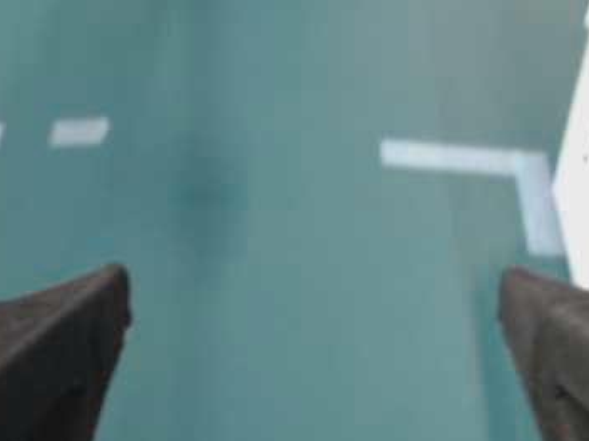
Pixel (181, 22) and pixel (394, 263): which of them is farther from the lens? Pixel (181, 22) is more distant.
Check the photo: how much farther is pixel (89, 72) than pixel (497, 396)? Looks like 125 mm.
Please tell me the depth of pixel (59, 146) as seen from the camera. That's 538 mm.
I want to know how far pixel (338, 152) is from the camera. 555 mm or so.
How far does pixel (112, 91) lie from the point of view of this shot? Depth: 573 mm.
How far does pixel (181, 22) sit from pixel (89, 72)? About 69 mm.
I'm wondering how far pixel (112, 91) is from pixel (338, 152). My estimate is 124 mm.
